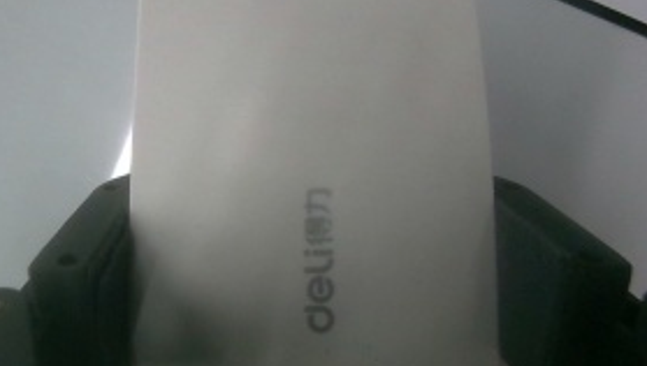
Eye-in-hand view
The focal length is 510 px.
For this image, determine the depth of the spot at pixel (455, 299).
Approximately 8.7 centimetres.

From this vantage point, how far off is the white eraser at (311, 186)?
Approximately 8.4 centimetres.

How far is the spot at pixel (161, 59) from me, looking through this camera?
Approximately 8.4 centimetres.

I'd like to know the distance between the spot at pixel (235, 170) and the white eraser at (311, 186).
Approximately 1.3 centimetres.

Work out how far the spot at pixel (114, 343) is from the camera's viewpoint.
Approximately 7.2 centimetres.

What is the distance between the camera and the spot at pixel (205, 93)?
Approximately 8.4 centimetres.

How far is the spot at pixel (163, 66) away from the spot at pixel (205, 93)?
Approximately 0.9 centimetres.

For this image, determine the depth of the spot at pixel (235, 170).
Approximately 8.3 centimetres.

